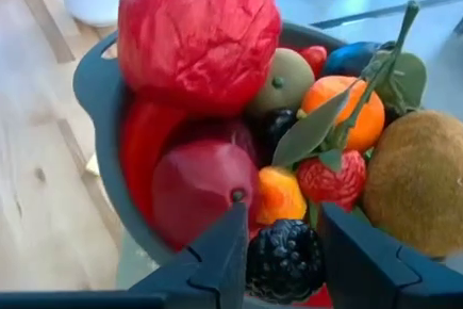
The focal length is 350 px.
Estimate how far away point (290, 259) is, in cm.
9.5
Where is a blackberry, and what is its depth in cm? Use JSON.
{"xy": [285, 263], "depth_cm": 9.4}
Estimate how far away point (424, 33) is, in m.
2.521
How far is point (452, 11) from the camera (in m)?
2.817
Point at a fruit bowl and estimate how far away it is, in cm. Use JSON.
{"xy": [103, 95], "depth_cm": 17.2}
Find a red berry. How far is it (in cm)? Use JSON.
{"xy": [328, 185], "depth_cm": 15.2}
